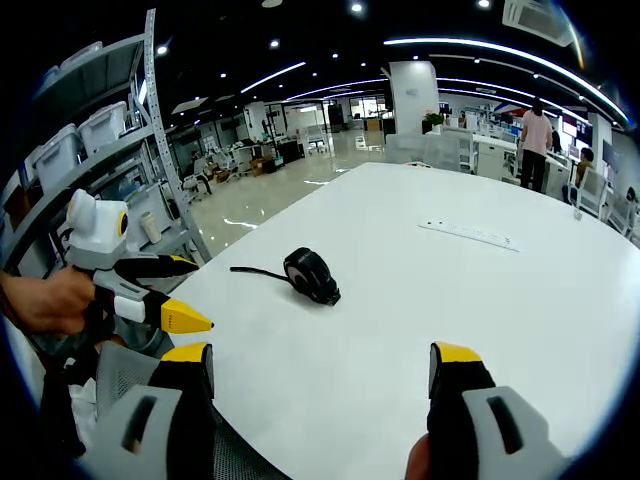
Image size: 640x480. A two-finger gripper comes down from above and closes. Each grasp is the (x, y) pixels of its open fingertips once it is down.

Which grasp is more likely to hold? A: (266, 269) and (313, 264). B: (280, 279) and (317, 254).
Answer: B

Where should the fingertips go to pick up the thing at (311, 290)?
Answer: [[281, 272], [331, 265]]

